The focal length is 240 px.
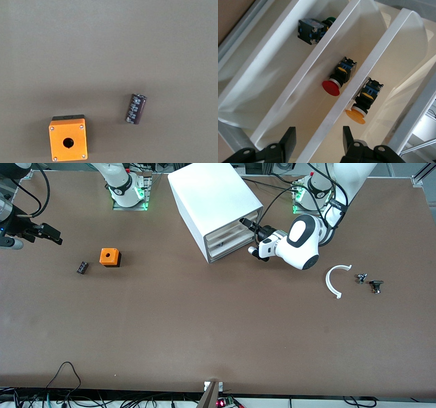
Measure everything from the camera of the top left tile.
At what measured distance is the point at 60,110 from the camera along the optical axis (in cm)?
52.5

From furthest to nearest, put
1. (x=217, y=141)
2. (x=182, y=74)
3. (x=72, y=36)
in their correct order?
(x=217, y=141)
(x=182, y=74)
(x=72, y=36)

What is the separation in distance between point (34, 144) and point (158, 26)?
0.37 m

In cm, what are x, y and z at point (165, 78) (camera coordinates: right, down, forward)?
(12.2, -0.6, 53.8)

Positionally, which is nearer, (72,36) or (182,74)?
(72,36)

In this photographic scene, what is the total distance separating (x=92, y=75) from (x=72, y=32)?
101 mm

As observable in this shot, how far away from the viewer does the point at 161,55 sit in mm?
529

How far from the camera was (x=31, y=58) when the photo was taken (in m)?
0.50

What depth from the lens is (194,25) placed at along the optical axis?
526mm

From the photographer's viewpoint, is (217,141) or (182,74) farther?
(217,141)

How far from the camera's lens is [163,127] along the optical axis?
556mm

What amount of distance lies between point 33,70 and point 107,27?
180 mm

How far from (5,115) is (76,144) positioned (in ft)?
0.58

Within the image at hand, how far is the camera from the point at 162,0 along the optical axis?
0.51m

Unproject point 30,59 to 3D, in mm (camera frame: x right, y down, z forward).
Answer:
(-165, -47, 500)

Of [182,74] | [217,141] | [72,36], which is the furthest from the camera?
[217,141]

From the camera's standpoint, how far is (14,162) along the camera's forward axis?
0.53 m

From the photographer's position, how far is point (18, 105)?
513 millimetres

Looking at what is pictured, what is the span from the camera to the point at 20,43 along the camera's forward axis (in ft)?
1.62

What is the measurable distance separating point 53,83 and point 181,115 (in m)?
0.29

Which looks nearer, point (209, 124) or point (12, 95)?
point (12, 95)

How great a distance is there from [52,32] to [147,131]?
0.30 metres

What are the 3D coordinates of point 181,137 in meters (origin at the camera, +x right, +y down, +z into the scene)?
(0.164, 0.128, 0.565)
